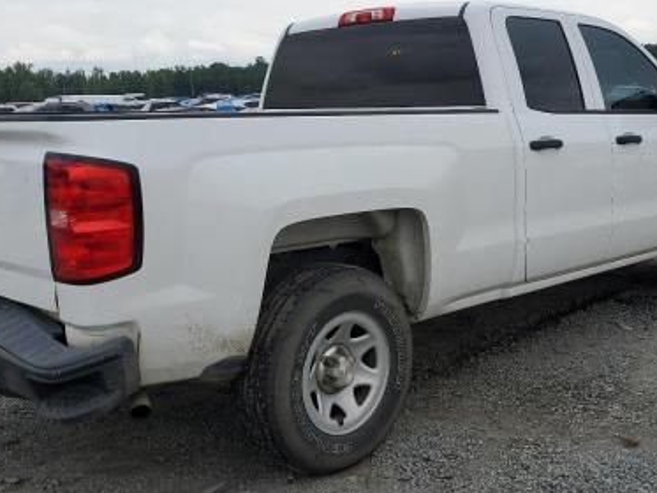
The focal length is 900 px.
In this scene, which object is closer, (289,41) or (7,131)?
(7,131)

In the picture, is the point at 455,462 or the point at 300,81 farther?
the point at 300,81

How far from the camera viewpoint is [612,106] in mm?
5143

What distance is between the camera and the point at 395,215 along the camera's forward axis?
396cm

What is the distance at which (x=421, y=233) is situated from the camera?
3974mm

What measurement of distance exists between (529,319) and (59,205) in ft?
12.5

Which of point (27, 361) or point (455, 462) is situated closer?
point (27, 361)

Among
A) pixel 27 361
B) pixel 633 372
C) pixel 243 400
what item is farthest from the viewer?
pixel 633 372

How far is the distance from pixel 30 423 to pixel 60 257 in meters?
1.82

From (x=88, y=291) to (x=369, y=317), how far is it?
4.03 ft

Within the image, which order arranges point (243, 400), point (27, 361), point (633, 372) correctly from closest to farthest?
point (27, 361), point (243, 400), point (633, 372)

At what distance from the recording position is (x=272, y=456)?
3.59 meters

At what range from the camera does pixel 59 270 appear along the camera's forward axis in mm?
2945

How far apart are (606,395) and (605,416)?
300 millimetres

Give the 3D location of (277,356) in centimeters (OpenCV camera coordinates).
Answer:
(-19, 41, 337)

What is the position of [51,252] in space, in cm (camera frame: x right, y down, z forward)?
(-90, 2, 296)

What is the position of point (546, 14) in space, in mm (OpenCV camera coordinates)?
(1196, -1268, 4920)

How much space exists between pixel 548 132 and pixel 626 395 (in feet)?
4.50

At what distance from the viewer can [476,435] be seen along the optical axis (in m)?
4.09

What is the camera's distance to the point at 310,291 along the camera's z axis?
11.4 ft

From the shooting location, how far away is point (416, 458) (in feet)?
12.6

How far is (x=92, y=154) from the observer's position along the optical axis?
2.90 m

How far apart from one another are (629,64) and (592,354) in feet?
5.87
